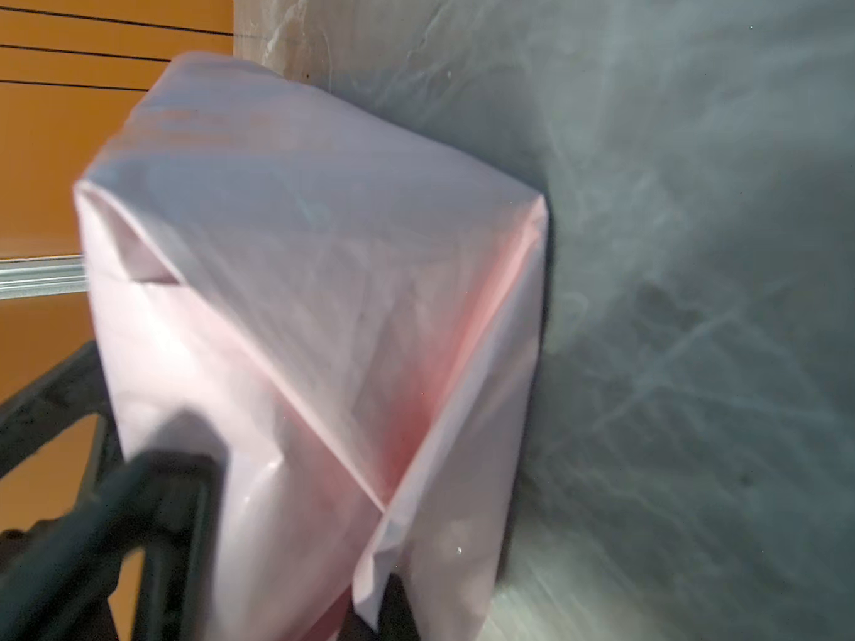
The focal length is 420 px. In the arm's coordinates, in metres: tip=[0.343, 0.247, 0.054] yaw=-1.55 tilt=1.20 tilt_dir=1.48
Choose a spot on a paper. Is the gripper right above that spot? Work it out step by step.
Paper: pixel (311, 251)
Where the gripper would land: (373, 596)
Offset right in the picture ≈ -0.005 m
Offset up in the picture ≈ 0.071 m
Picture right, in the arm's axes = (cos(yaw), sin(yaw)) = (cos(-1.55), sin(-1.55)) = (0.021, -1.000)
Picture up, in the arm's axes = (-sin(yaw), cos(yaw)) = (1.000, 0.021)
Move = offset right * picture right + offset up * picture up = -0.005 * (0.021, -1.000) + 0.071 * (1.000, 0.021) = (0.071, 0.006) m
Target = tip + move = (0.343, 0.247) + (0.071, 0.006) = (0.414, 0.253) m
Length of the move = sqrt(0.071^2 + 0.006^2) = 0.071 m
Lined up (within 0.02 m)? 0.071 >= 0.02, so no
